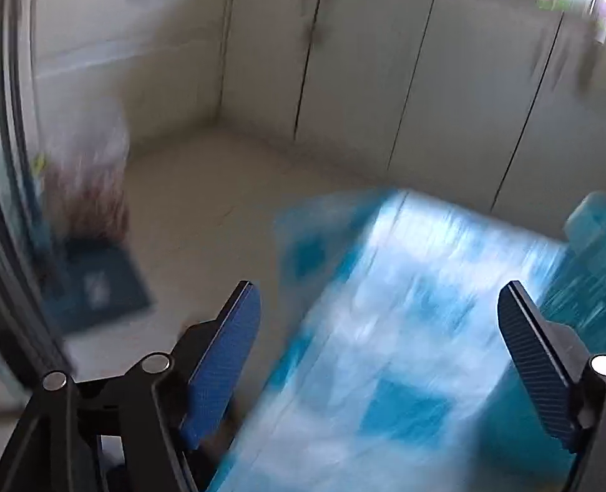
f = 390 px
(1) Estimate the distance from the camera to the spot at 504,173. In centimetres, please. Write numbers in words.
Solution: one hundred two centimetres
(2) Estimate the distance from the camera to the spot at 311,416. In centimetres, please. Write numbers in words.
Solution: twenty-two centimetres
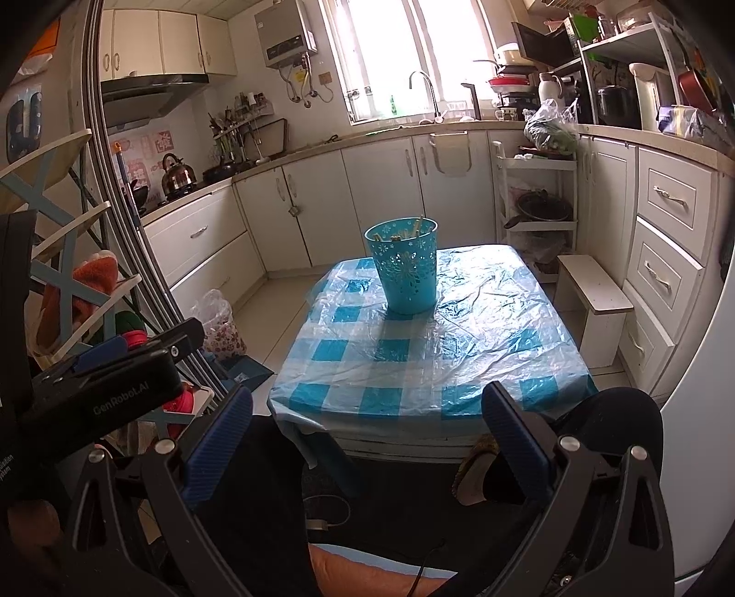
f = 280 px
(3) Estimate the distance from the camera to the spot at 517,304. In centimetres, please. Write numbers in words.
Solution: forty-eight centimetres
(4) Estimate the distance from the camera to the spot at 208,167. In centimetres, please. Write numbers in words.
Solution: one hundred eighty-two centimetres
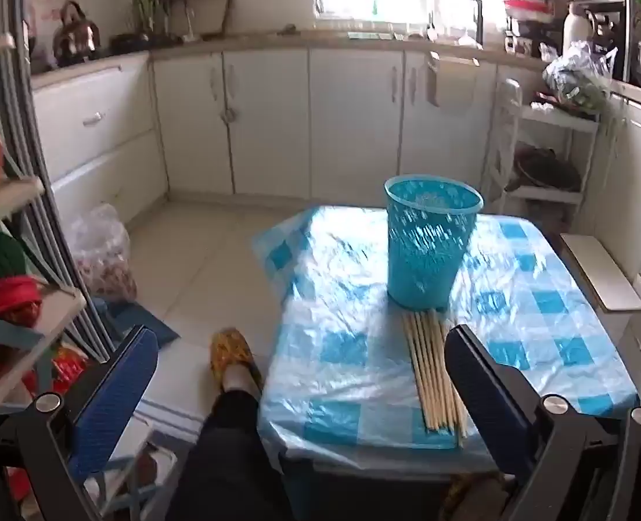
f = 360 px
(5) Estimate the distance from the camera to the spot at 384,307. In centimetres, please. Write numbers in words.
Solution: fifty centimetres
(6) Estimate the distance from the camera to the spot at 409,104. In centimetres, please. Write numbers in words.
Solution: one hundred twenty-three centimetres
